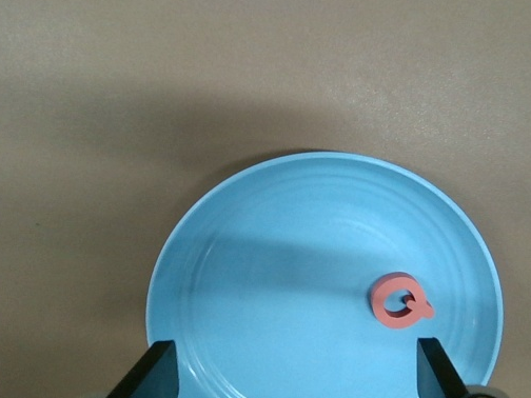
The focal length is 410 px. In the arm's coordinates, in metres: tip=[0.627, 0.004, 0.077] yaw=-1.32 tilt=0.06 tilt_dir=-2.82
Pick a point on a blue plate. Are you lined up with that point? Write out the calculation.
Blue plate: pixel (249, 289)
Spot straight below the gripper: (304, 274)
Offset right in the image: about -0.033 m
Offset up in the image: about -0.008 m
Image right, in the arm's axes = (cos(yaw), sin(yaw)) = (cos(-1.32), sin(-1.32)) = (0.248, -0.969)
Image up, in the arm's axes = (-sin(yaw), cos(yaw)) = (0.969, 0.248)
Move = offset right * image right + offset up * image up = -0.033 * (0.248, -0.969) + (-0.008) * (0.969, 0.248) = (-0.016, 0.030) m
New position = tip + move = (0.627, 0.004) + (-0.016, 0.030) = (0.611, 0.034) m
Length of the move = sqrt((-0.016)^2 + 0.030^2) = 0.034 m
Lined up (within 0.02 m)? 0.034 >= 0.02, so no
